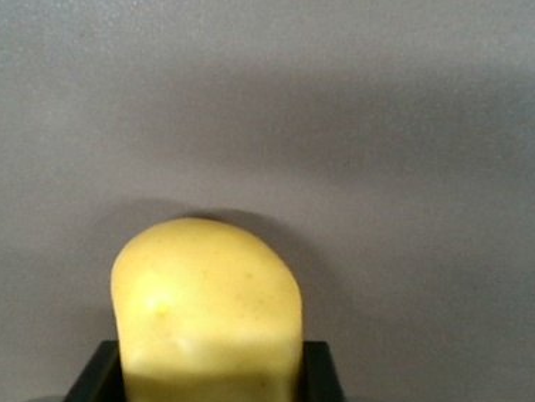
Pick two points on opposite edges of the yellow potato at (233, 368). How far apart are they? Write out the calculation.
True size ≈ 4.6 cm
Edge pixels: (122, 373), (299, 366)
Size in the image = √((299 − 122)² + (373 − 366)²) = 177 px
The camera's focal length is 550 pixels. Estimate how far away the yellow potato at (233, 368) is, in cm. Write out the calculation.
Depth = focal length × true size ÷ size in the image = 550 × 4.6 ÷ 177 = 14.3 cm
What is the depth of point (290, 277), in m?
0.152
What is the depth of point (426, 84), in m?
0.150
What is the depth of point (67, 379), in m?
0.179
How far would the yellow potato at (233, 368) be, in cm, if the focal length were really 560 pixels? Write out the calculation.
Depth = focal length × true size ÷ size in the image = 560 × 4.6 ÷ 177 = 14.6 cm
